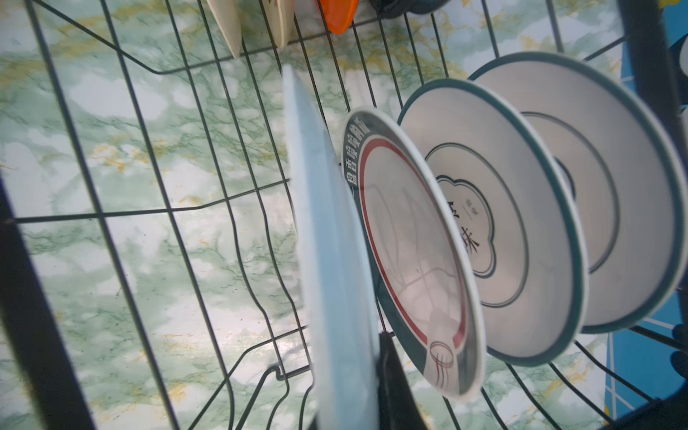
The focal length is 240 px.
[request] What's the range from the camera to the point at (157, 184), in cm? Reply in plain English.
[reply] The distance from the camera to the point at (157, 184) is 23.7 centimetres.
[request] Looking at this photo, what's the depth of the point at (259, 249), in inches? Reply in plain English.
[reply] Relative to the camera, the point at (259, 249) sits at a depth of 9.8 inches.
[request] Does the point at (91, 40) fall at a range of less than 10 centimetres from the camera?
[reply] no
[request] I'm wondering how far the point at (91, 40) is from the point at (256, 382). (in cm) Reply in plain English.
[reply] In the real scene, the point at (256, 382) and the point at (91, 40) are separated by 35.2 centimetres, point to point.
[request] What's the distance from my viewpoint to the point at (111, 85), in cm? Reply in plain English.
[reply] The z-distance from the camera to the point at (111, 85) is 23.1 centimetres.
